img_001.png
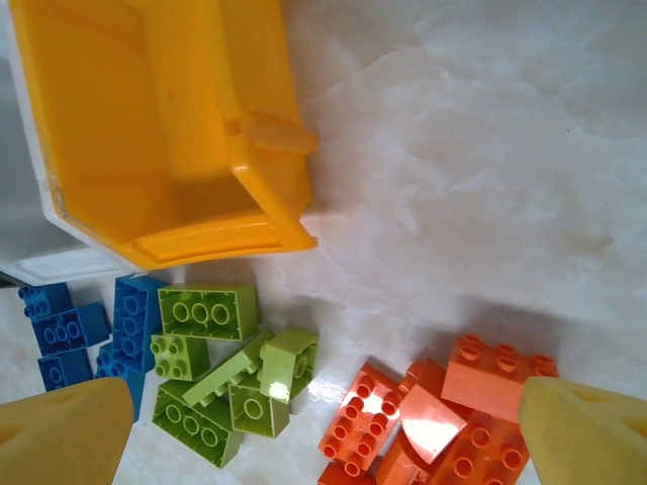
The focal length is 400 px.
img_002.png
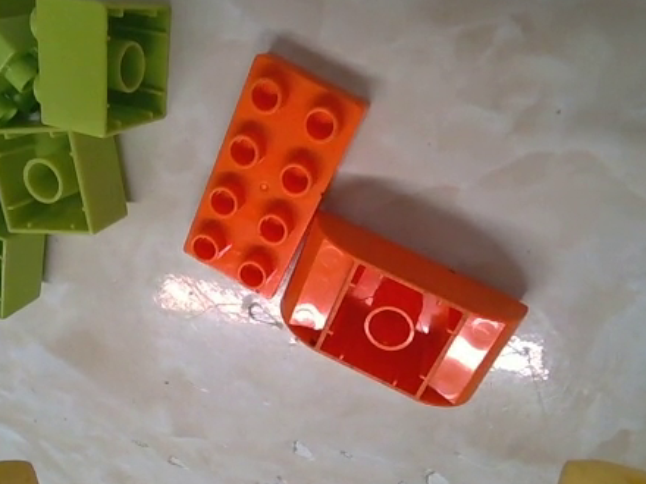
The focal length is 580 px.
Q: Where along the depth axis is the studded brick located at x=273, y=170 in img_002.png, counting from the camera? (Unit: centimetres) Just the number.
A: 15.8
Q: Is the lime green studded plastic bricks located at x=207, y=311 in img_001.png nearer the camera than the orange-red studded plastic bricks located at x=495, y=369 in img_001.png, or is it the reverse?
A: orange-red studded plastic bricks
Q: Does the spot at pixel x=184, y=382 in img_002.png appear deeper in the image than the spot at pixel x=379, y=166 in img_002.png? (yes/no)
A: Yes
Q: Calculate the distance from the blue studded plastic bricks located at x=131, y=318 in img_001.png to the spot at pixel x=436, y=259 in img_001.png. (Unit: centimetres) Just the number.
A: 20.7
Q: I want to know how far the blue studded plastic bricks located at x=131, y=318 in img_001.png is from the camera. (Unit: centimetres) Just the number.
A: 27.4
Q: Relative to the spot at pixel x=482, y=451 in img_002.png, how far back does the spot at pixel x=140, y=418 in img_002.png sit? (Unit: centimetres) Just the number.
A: 3.4
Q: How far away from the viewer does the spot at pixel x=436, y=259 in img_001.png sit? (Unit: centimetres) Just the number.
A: 20.7
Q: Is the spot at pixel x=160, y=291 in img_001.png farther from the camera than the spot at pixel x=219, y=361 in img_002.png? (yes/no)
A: Yes
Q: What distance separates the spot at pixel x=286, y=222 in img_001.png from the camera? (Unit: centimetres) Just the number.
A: 18.5
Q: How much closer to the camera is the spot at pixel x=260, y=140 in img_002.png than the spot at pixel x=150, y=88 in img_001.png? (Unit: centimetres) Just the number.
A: 9.9
